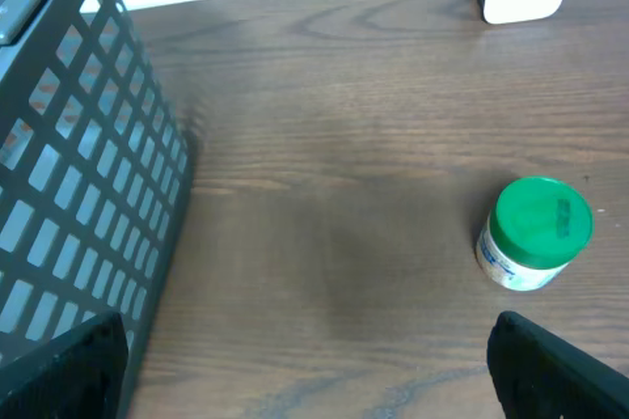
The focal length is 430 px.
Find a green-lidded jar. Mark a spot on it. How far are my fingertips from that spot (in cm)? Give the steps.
Where the fingertips would meet: pixel (299, 334), depth ≈ 9.5 cm
Green-lidded jar: pixel (535, 236), depth ≈ 29.6 cm
Ahead = object depth - fingertip depth = 29.6 - 9.5 = 20.1 cm
Right of the fingertips ≈ 16.2 cm
Down from the fingertips ≈ 0.3 cm
Total distance = √(ahead² + right² + down²) = √(20.1² + 16.2² + 0.3²) = 25.8 cm
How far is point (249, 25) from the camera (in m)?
0.594
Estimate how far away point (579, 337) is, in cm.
33.9
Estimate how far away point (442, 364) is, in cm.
34.5
